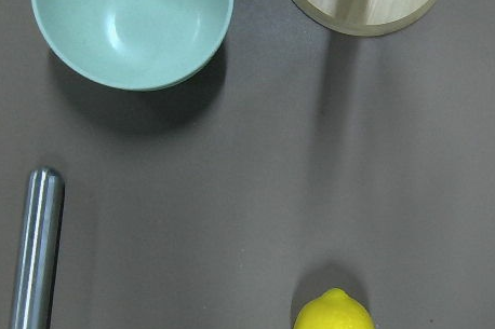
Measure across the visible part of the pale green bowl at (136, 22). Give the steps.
Real span ≈ 12.6 cm
Opposite edges: (37, 22), (228, 22)
Apparent span = 228 - 37 = 191 px
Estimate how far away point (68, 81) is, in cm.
38.7
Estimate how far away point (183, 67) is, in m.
0.376
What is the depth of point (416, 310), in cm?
41.1
